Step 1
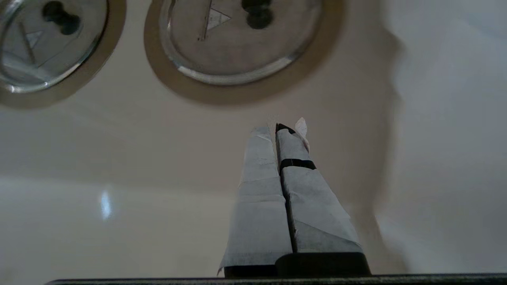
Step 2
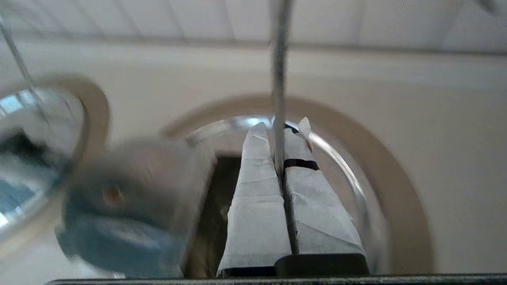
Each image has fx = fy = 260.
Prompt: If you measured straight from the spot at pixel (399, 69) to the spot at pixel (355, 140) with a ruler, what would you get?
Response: 9.9 cm

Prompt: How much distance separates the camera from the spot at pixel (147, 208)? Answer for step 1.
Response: 34.3 cm

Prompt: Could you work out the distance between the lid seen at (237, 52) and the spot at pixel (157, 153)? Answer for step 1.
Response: 18.9 cm

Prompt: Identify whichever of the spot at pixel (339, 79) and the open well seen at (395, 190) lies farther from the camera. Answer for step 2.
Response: the spot at pixel (339, 79)

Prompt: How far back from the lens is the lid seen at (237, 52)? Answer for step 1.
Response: 37.6 cm

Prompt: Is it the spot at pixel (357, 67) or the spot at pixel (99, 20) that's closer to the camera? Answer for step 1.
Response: the spot at pixel (357, 67)

